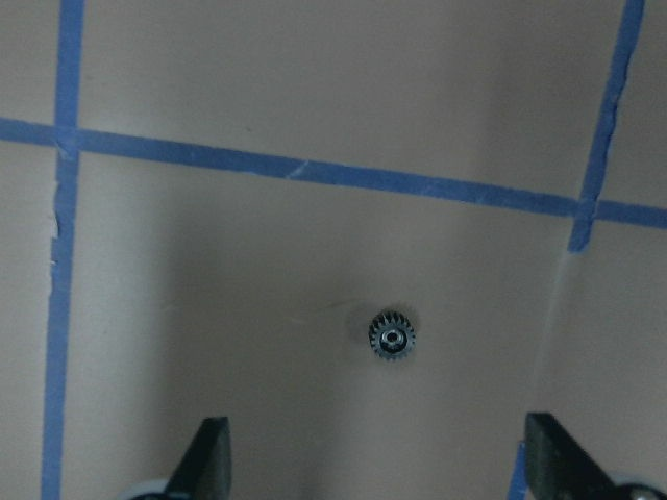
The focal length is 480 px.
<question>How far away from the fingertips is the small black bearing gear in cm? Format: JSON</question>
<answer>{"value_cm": 8.1}</answer>
